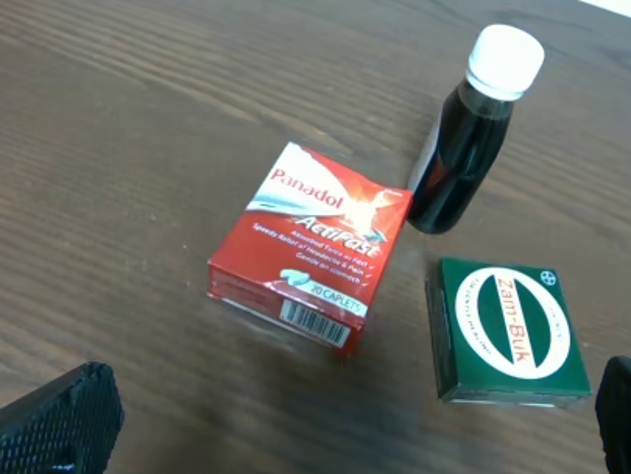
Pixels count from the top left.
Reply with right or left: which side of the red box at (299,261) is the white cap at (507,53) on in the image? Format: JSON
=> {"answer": "right"}
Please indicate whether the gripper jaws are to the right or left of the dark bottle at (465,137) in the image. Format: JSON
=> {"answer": "left"}
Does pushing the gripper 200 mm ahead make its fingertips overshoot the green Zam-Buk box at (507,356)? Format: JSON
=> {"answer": true}
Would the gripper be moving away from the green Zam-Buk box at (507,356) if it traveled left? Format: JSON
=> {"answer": true}
